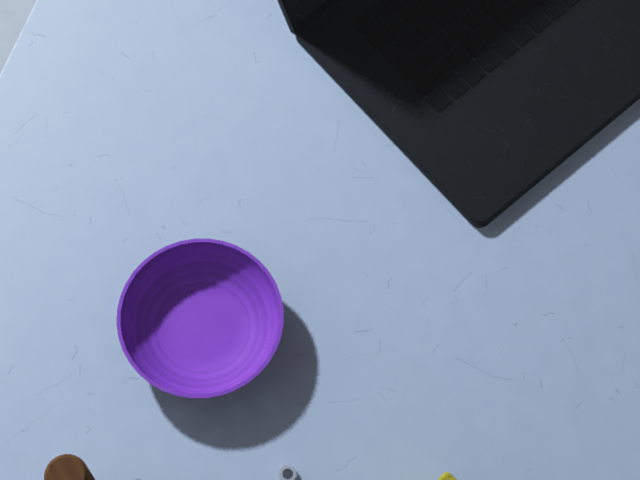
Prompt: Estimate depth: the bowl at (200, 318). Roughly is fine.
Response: Roughly 1.3 m.

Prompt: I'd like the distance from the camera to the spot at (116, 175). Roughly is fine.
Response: Somewhere near 1.3 m.

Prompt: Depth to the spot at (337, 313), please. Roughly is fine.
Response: Approximately 1.3 m.

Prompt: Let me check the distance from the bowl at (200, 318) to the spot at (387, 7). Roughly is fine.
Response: Straight line: 0.3 m.

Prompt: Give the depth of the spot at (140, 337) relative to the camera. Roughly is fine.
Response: 1.3 m from the camera.

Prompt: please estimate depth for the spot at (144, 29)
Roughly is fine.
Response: Roughly 1.4 m.

